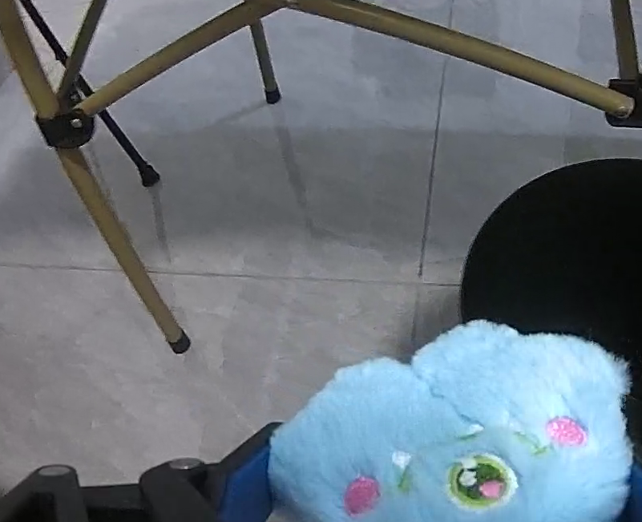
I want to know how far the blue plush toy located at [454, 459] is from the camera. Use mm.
102 mm
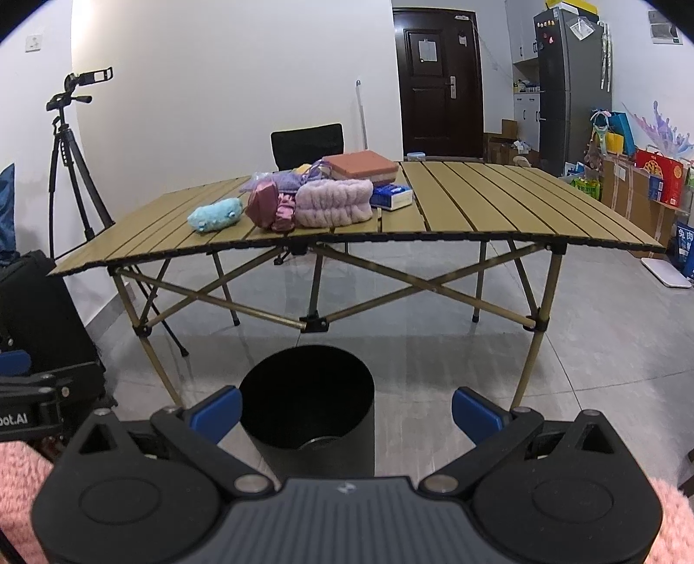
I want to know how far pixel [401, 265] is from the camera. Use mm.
1354 mm
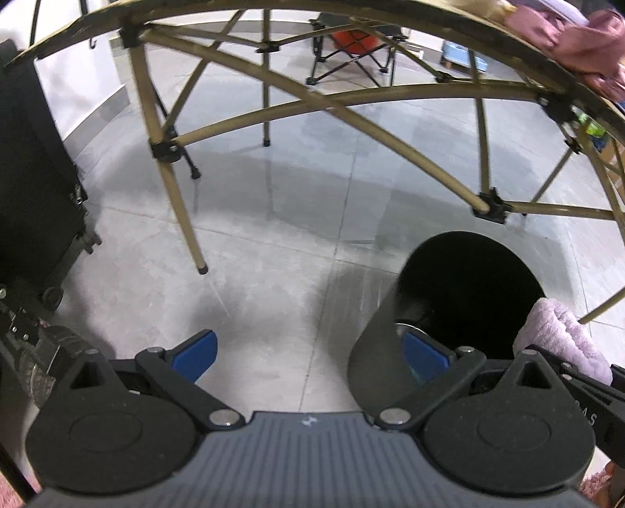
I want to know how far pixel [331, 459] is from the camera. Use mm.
47 mm
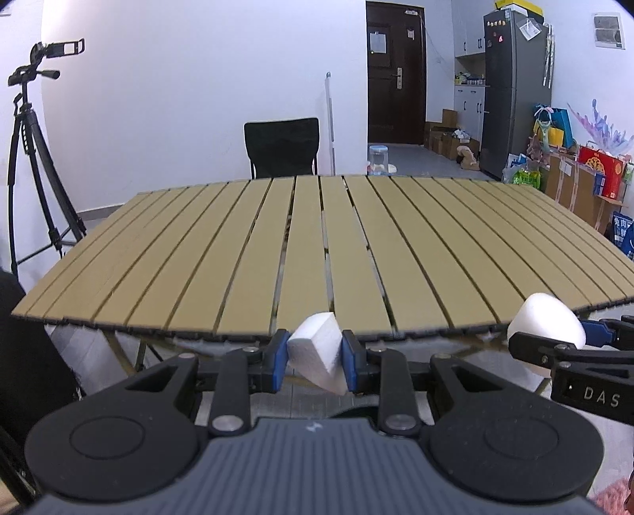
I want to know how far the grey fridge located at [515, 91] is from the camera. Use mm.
1889 mm
